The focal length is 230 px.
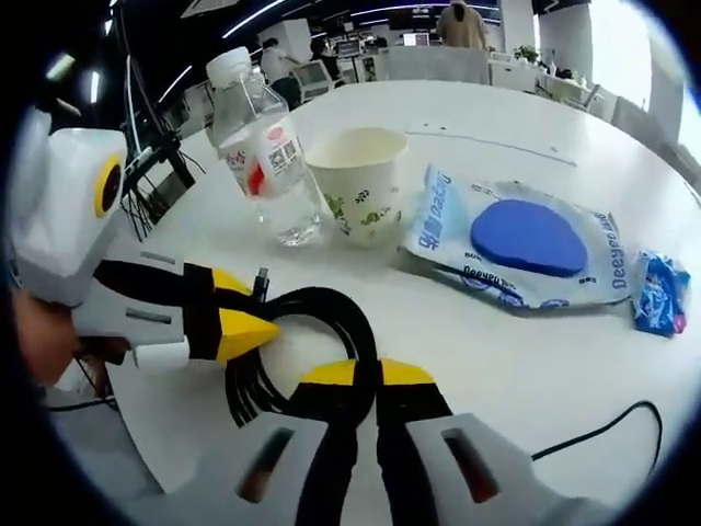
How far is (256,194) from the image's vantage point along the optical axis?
0.526ft

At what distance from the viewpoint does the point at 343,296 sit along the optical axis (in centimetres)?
14.8

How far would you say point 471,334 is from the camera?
0.131 metres

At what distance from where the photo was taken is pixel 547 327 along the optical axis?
117 mm

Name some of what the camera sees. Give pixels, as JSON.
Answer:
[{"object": "thin wire", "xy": [613, 423]}, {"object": "cable", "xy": [330, 308]}]

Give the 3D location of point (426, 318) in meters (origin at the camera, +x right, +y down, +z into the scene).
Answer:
(0.042, 0.042, 0.145)

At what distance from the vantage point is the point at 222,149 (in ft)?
0.442

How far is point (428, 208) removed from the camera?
0.174m

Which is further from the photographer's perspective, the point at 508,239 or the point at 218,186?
the point at 218,186

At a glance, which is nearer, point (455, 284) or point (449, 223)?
point (455, 284)

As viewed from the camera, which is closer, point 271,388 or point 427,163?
point 271,388

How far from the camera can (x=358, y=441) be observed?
10.1 centimetres

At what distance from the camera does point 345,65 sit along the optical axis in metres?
2.549

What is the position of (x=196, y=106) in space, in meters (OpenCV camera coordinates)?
(-3.607, -3.208, 3.253)

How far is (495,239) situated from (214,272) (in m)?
0.208

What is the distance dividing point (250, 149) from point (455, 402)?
20.5cm

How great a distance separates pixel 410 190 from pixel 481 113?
13.04 inches

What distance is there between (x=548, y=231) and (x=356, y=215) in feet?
0.530
